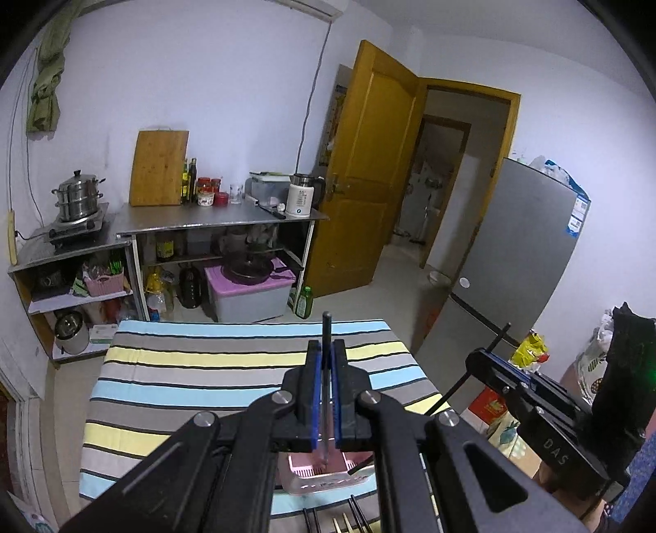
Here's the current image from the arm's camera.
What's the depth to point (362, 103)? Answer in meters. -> Approximately 1.30 metres
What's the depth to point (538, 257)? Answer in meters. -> Approximately 0.81 metres
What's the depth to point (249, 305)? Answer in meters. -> Approximately 1.45 metres
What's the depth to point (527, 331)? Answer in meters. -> Approximately 0.89 metres
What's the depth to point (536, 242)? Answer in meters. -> Approximately 0.81 metres
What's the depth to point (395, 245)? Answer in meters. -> Approximately 3.63 metres
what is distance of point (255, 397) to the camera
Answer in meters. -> Approximately 0.42 metres
